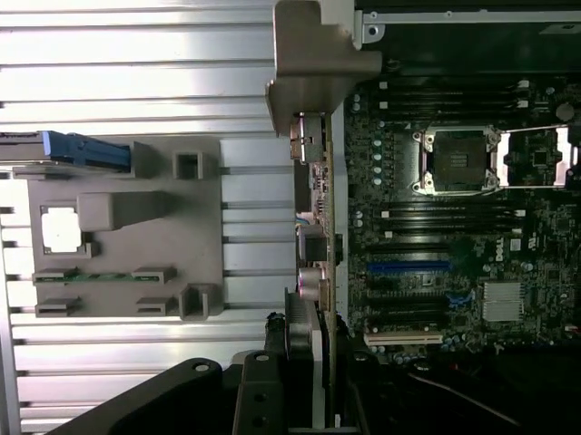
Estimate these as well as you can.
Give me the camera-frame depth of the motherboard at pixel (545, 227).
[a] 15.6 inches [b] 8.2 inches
a
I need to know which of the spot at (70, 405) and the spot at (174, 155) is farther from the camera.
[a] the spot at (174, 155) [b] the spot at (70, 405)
b
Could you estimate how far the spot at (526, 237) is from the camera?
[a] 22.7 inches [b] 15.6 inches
b
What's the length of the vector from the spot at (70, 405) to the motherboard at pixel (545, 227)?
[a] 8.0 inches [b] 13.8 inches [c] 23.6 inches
c
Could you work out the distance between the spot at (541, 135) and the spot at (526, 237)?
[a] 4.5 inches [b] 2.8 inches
a
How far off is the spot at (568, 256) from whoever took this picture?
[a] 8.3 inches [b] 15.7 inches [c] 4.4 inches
b
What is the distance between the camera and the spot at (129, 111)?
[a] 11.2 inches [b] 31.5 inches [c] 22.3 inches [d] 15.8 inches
d
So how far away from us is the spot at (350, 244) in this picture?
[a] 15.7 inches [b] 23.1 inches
a
